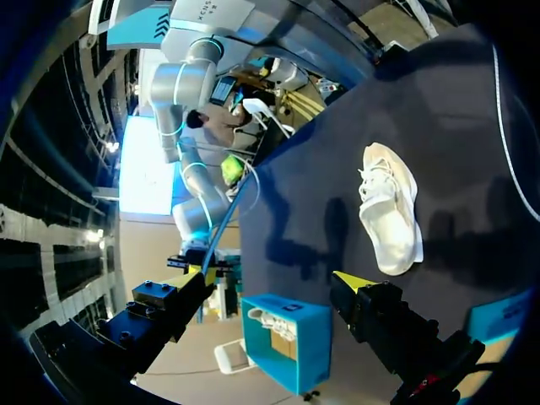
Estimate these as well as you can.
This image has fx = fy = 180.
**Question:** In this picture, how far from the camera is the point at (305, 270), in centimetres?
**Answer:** It's about 57 centimetres away.

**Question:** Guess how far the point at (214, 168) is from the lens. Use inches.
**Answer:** It's about 88 inches away.

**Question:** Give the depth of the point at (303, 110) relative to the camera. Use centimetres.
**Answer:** Maybe 181 centimetres.

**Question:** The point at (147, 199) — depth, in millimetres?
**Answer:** That's 1623 millimetres.

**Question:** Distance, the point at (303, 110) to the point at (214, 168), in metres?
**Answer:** roughly 1.33 metres

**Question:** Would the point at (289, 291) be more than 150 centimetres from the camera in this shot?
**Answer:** No

